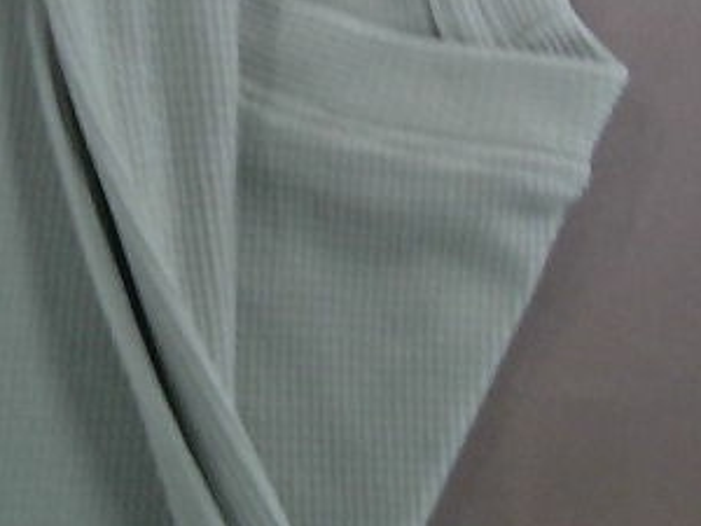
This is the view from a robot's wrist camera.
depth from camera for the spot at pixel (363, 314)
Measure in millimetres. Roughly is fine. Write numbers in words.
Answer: one hundred ninety-seven millimetres
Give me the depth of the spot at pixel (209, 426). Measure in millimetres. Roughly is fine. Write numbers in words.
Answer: one hundred seventy-four millimetres
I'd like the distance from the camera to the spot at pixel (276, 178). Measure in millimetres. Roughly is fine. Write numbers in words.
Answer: one hundred ninety-three millimetres
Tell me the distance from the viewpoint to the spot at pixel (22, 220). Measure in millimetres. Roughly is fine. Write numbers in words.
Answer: one hundred eighty-seven millimetres
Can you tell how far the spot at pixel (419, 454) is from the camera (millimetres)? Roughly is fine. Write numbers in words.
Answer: one hundred ninety-eight millimetres
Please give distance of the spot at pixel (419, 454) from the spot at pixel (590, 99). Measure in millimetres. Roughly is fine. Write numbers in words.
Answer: seventy-two millimetres
